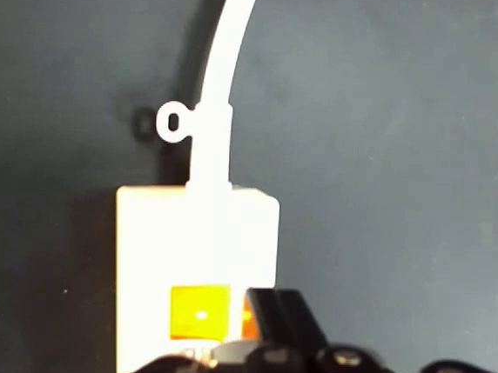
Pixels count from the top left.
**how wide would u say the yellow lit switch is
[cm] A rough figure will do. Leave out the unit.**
2

